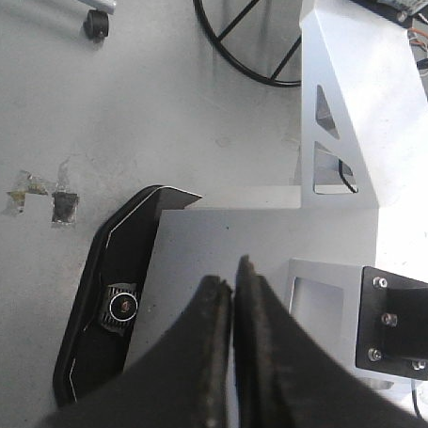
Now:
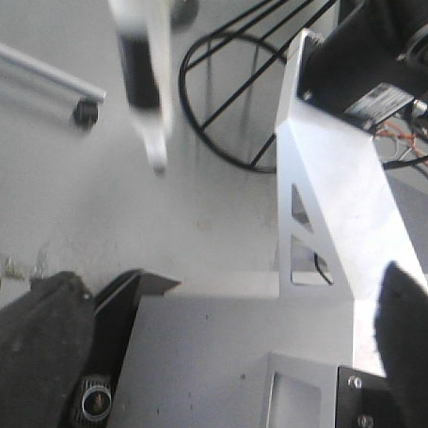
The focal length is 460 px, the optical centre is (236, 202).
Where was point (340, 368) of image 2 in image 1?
[365, 268]
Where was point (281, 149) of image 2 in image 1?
[307, 45]
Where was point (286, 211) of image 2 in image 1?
[310, 117]
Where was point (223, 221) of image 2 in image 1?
[242, 138]
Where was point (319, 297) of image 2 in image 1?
[342, 206]
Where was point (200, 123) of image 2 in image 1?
[217, 34]
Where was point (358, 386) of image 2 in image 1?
[383, 286]
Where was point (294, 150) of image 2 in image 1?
[322, 46]
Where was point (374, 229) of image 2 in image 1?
[404, 134]
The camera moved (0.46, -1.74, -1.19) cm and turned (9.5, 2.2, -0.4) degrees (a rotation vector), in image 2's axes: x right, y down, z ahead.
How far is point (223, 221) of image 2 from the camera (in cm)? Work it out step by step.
Match in image 1: (242, 138)
Lens distortion: small
Corrected for the turn = (242, 138) rotated by (-9.5, -2.2, 0.4) degrees = (224, 215)
Shift in y = 215 - 221 = -6 px, too small to triangulate
Estimated depth ≈ 124.0 cm
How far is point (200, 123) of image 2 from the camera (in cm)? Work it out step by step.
Match in image 1: (217, 34)
Lens distortion: small
Corrected for the turn = (217, 34) rotated by (-9.5, -2.2, 0.4) degrees = (201, 116)
Shift in y = 116 - 123 = -7 px, too small to triangulate
Estimated depth ≈ 130.0 cm
